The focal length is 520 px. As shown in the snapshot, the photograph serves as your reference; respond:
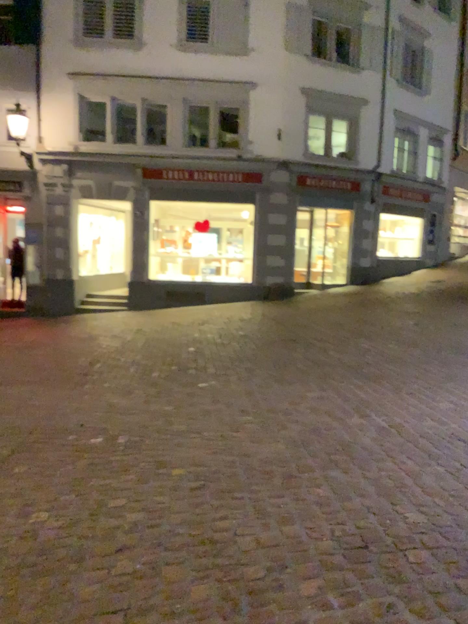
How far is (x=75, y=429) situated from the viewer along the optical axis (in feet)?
13.1

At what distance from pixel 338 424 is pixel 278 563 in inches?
66.2

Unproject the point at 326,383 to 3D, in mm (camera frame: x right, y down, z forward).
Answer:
(845, 700, 4711)

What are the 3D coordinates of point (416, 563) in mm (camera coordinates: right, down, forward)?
(699, 981, 1985)

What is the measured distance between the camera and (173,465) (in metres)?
3.15

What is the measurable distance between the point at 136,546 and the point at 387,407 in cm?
228

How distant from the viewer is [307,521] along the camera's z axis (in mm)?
2352

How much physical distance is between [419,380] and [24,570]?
3.44m

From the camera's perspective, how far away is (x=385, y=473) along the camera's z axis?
280cm

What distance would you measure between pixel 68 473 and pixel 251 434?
1210 mm

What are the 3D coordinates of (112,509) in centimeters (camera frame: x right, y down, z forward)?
(-61, 103, 264)

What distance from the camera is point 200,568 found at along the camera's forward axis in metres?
2.08

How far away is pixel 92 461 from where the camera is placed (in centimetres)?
333

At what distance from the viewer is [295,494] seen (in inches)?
103

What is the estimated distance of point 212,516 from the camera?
247cm

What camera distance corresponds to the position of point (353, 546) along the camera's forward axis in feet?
6.99
